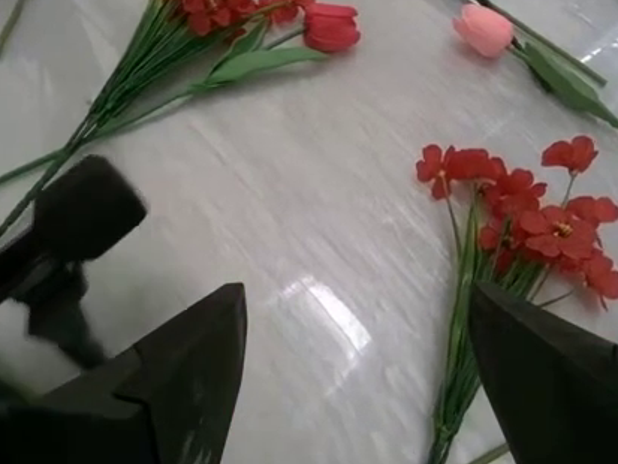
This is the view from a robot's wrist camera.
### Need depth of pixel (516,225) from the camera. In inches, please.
Maybe 11.7 inches.

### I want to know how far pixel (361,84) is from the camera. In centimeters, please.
It's 38.1 centimeters away.

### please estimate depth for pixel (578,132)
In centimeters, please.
I'd say 37.1 centimeters.

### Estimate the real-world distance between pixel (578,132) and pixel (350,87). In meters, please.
Straight line: 0.181 meters.

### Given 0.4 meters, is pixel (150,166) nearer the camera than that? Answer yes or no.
Yes.

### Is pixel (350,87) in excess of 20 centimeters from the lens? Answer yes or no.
Yes.

